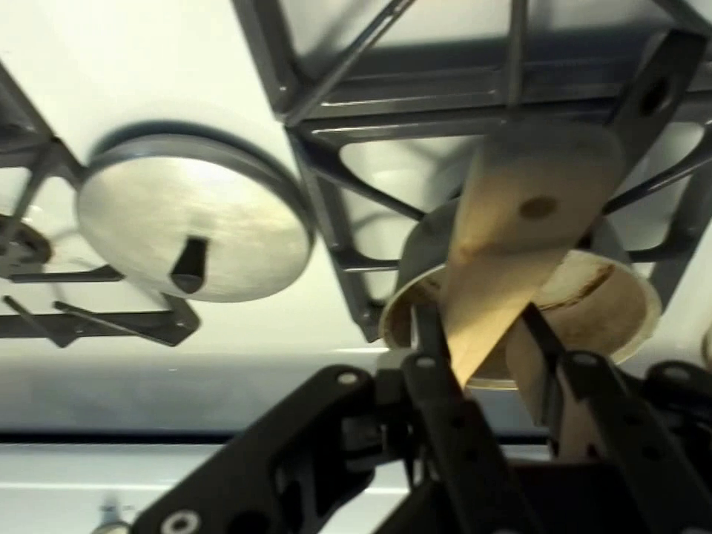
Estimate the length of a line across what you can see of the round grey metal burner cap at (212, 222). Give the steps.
True size ≈ 15.4 cm
Opposite edges: (79, 191), (311, 245)
Size in pixels = √((311 - 79)² + (245 - 191)²) = 238 px
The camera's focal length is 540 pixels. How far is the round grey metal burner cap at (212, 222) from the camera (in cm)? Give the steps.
Distance from the camera = focal length × true size / size in pixels = 540 × 15.4 / 238 = 34.9 cm
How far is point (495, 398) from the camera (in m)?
0.48
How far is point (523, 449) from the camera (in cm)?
42.8
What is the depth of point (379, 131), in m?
0.32
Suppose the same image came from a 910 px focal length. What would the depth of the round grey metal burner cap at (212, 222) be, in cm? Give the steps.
Distance from the camera = focal length × true size / size in pixels = 910 × 15.4 / 238 = 58.9 cm
